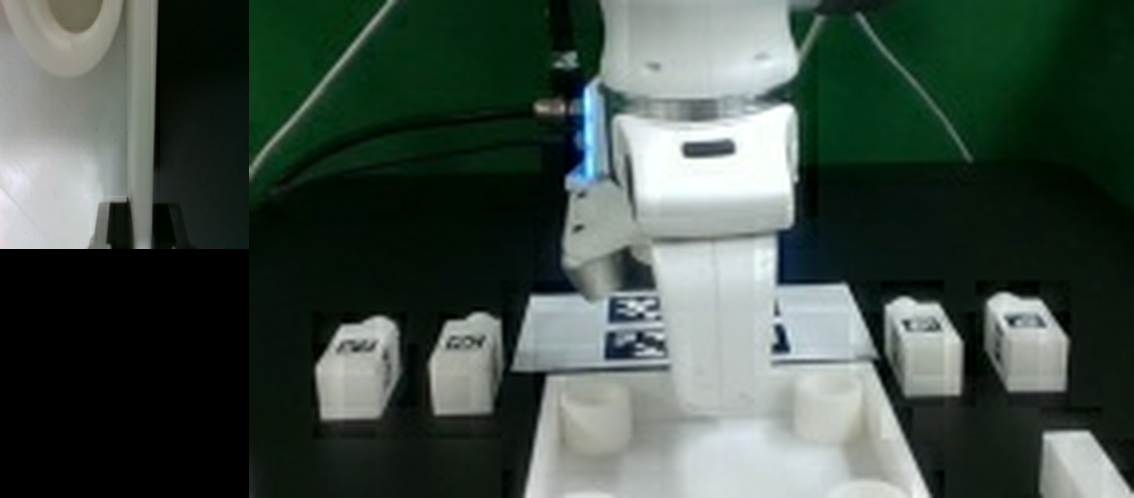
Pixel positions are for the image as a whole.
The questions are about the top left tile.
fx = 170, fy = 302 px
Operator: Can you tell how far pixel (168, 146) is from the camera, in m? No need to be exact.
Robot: 0.13 metres
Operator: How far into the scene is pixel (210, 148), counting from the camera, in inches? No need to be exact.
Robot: 5 inches
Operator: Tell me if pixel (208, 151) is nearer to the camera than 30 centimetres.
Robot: yes
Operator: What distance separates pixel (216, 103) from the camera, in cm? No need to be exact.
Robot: 13 centimetres
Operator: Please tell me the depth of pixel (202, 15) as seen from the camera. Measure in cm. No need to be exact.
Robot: 11 centimetres
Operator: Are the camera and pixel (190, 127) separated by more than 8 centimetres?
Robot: yes
